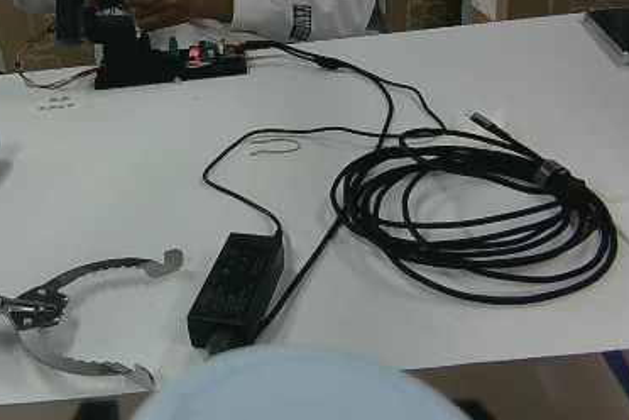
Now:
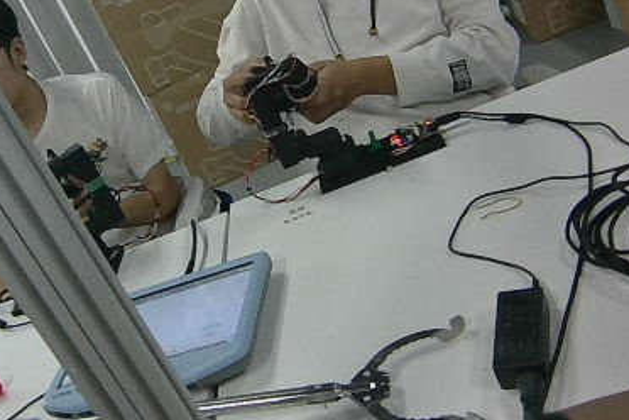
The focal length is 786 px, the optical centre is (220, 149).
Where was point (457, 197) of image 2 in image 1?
[236, 126]
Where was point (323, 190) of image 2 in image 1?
[98, 86]
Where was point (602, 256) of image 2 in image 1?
[362, 223]
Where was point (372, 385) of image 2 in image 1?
[42, 307]
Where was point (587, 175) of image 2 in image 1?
[379, 135]
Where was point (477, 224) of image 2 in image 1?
[244, 158]
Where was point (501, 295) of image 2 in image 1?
[232, 237]
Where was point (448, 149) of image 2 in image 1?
[248, 77]
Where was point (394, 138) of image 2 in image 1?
[195, 49]
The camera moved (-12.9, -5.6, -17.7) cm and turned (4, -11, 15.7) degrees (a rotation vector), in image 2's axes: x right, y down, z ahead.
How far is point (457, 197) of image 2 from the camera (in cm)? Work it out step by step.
Match in image 1: (236, 126)
Lens distortion: small
Corrected for the turn = (236, 126) rotated by (-4, 11, -15.7) degrees = (388, 156)
Disparity in x = 388 - 457 = -69 px
Pixels from centre = 388 - 220 = 168 px
Depth = (focal length * move right - pixels from centre * move ahead) / disparity = (786 * (-12.9) - 168 * (-17.7)) / (-69) = (-10139.4 - (-2973.6)) / (-69) = -7165.8 / (-69) = 103.9 cm
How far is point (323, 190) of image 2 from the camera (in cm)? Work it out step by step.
Match in image 1: (98, 86)
Lens distortion: small
Corrected for the turn = (98, 86) rotated by (-4, 11, -15.7) degrees = (243, 155)
Disparity in x = 243 - 323 = -80 px
Pixels from centre = 243 - 220 = 23 px
Depth = (focal length * move right - pixels from centre * move ahead) / disparity = (786 * (-12.9) - 23 * (-17.7)) / (-80) = (-10139.4 - (-407.1)) / (-80) = -9732.3 / (-80) = 121.7 cm
